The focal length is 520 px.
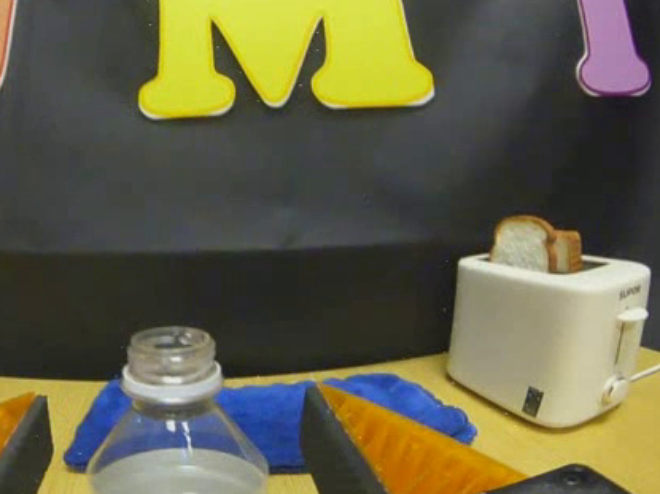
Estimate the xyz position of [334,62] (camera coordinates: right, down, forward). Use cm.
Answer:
(1.4, -22.3, 52.0)

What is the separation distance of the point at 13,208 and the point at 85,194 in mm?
83

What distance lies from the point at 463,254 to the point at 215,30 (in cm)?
40.0

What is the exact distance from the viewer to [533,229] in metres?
0.486

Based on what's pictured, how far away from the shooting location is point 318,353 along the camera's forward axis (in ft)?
1.841

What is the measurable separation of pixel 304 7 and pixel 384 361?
1.528ft

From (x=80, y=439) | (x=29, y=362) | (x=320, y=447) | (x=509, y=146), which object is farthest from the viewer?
(x=509, y=146)

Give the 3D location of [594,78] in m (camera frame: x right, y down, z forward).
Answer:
(0.369, -0.227, 0.579)

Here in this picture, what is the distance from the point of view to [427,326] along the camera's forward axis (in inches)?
23.55

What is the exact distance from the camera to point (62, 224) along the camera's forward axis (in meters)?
0.464

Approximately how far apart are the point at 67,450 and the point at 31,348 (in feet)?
0.677

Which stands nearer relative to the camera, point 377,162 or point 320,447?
point 320,447

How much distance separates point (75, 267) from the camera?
471 mm

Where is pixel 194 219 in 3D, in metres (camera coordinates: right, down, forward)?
(-0.134, -0.030, 0.493)

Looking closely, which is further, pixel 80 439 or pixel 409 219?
pixel 409 219

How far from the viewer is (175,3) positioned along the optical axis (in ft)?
1.555

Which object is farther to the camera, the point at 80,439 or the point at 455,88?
the point at 455,88

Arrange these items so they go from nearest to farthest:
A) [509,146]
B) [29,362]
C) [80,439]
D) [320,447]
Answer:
[320,447] → [80,439] → [29,362] → [509,146]

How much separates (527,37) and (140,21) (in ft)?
1.592

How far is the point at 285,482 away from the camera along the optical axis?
0.330 metres

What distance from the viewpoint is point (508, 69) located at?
0.588 meters

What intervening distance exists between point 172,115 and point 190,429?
42.7 centimetres

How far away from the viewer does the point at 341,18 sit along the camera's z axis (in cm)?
52.0
